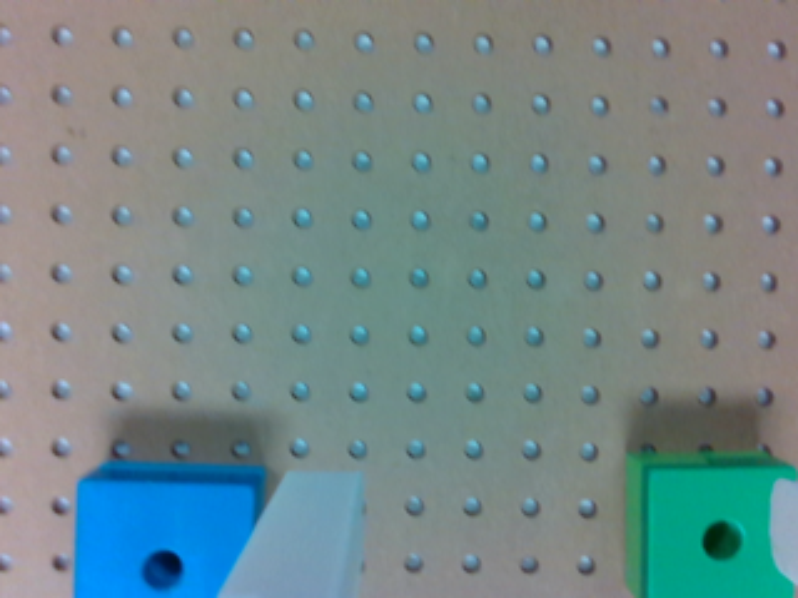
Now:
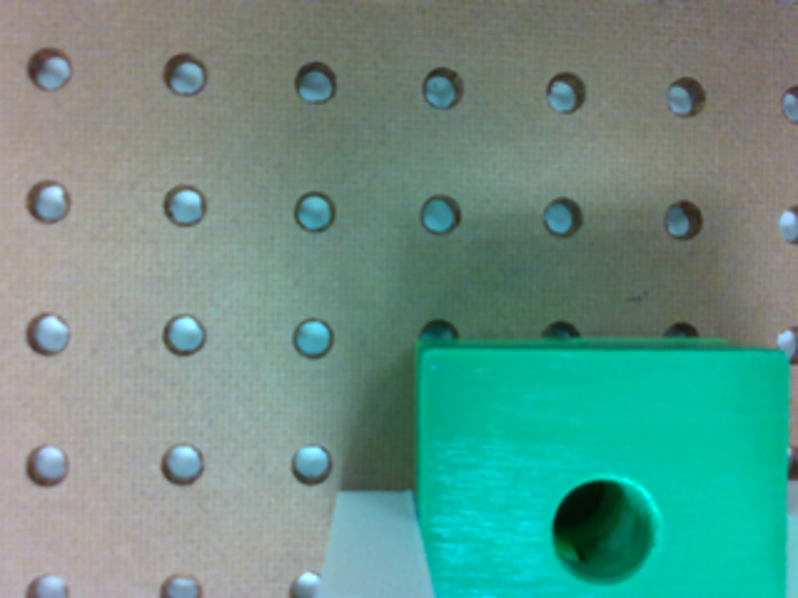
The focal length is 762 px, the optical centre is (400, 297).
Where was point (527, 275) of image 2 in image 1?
[690, 424]
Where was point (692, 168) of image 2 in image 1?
[769, 373]
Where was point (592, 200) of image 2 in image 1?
[721, 389]
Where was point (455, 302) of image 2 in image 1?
[655, 437]
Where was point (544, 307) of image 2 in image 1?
[698, 439]
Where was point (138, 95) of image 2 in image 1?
[514, 347]
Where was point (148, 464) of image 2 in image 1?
[517, 509]
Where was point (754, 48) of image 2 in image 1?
out of view
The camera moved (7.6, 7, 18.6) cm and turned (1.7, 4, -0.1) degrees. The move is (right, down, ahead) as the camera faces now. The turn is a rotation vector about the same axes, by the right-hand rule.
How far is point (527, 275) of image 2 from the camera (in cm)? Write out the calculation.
In image 1: (690, 424)
Lens distortion: small
Without the rotation = (690, 424) rotated by (-1.7, -4, 0.1) degrees = (632, 445)
Parallax in y = 445 - 275 = 170 px
Pixels from centre = 445 - 297 = 148 px
Depth = (focal length * move down - pixels from centre * move ahead) / parallax = (762 * 7 - 148 * 18.6) / 170 = (5334 - 2752.8) / 170 = 2581.2 / 170 = 15.2 cm
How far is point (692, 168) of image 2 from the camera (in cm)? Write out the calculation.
In image 1: (769, 373)
Lens distortion: small
Without the rotation = (769, 373) rotated by (-1.7, -4, 0.1) degrees = (706, 394)
Parallax in y = 394 - 168 = 226 px
Pixels from centre = 394 - 297 = 97 px
Depth = (focal length * move down - pixels from centre * move ahead) / parallax = (762 * 7 - 97 * 18.6) / 226 = (5334 - 1804.2) / 226 = 3529.8 / 226 = 15.6 cm
